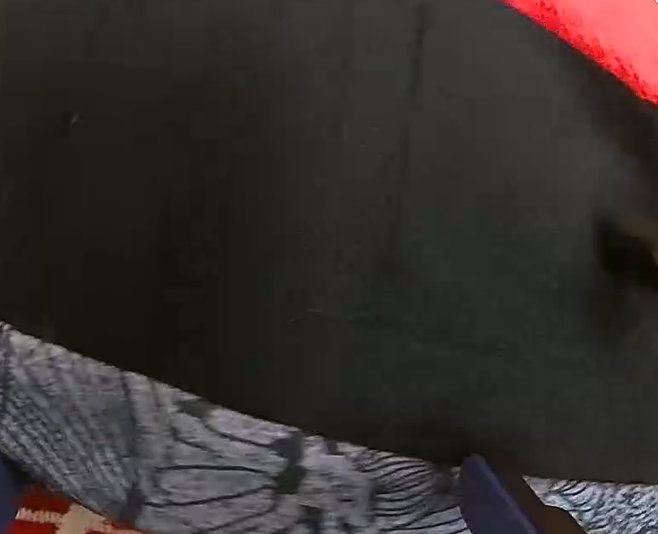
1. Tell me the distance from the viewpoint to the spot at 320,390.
0.112 m or so.
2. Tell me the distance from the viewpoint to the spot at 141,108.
0.122 m or so.
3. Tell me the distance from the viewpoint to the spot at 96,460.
0.100 m or so.
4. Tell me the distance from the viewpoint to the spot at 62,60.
0.119 m or so.
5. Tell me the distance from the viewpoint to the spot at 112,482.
0.102 m or so.
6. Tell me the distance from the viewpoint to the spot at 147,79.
0.125 m or so.
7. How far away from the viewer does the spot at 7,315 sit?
It's about 0.093 m away.
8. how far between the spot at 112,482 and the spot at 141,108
About 0.091 m.
